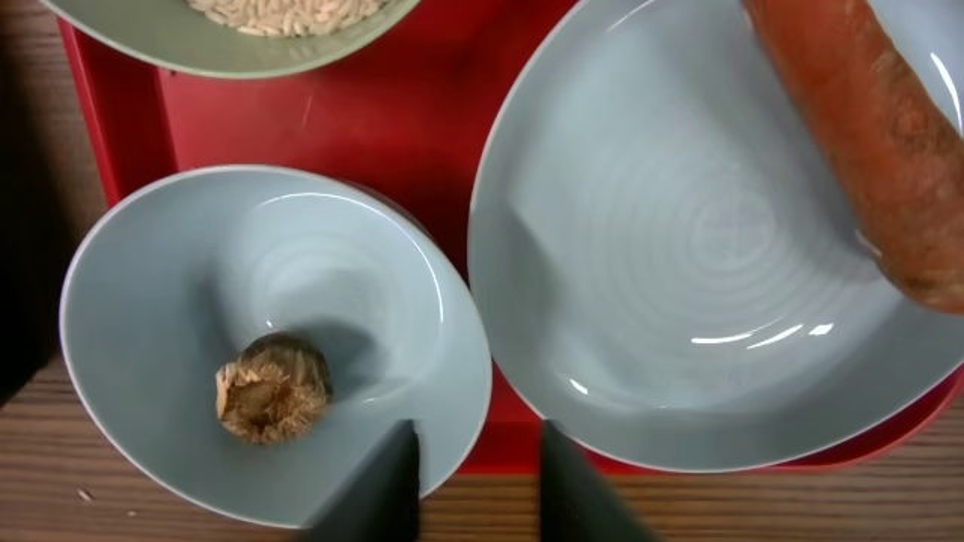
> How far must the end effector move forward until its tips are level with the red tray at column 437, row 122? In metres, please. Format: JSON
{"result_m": 0.091}
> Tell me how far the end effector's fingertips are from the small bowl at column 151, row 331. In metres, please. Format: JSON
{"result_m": 0.113}
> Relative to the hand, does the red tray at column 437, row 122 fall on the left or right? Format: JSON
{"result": "left"}
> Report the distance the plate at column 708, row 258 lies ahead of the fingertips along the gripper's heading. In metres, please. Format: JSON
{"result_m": 0.087}
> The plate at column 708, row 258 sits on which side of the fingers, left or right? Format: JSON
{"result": "right"}
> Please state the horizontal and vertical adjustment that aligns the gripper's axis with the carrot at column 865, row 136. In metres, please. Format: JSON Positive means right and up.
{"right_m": 0.101, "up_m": 0.049}
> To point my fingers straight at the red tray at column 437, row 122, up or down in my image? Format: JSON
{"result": "up"}
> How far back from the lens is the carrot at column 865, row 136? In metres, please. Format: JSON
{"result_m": 0.126}
